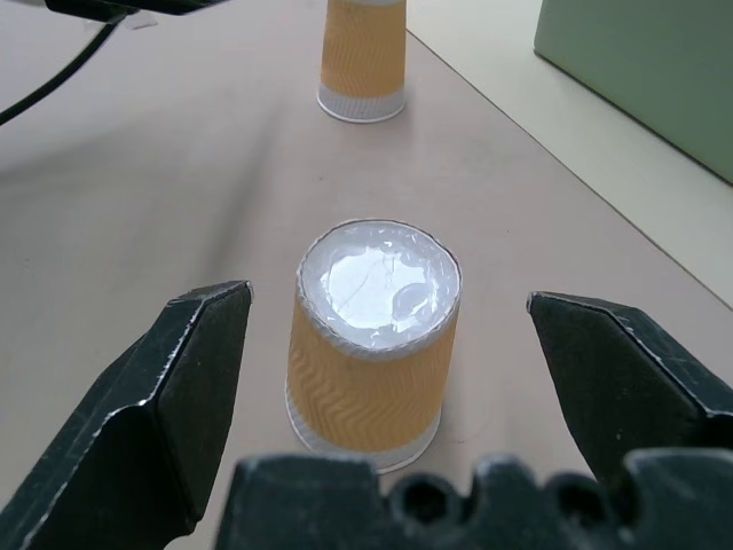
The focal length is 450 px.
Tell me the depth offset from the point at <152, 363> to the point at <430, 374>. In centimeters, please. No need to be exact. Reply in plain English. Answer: Roughly 9 centimetres farther from the camera.
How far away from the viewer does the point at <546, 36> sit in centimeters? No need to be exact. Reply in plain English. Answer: Somewhere near 42 centimetres.
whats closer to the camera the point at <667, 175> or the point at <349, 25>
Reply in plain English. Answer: the point at <349, 25>
